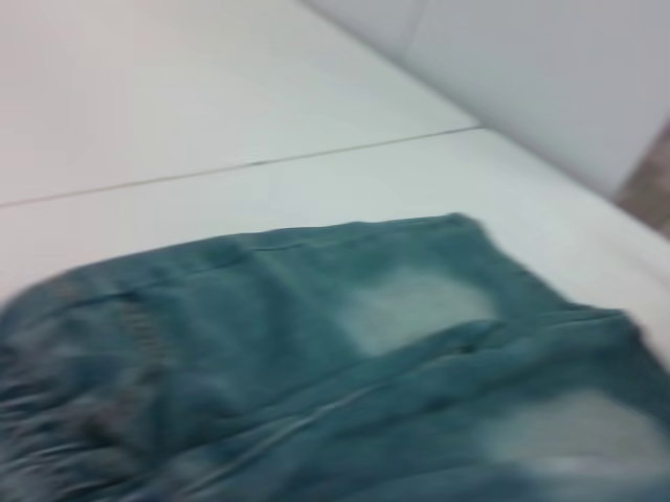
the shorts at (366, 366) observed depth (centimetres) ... 40.3
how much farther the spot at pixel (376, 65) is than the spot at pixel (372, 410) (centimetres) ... 59.8
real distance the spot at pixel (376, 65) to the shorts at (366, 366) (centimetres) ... 67.3
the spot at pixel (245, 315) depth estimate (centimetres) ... 39.9
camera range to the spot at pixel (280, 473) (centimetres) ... 31.7
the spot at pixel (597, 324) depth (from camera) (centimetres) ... 51.2
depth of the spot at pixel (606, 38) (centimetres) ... 82.3
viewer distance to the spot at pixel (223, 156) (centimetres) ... 56.9
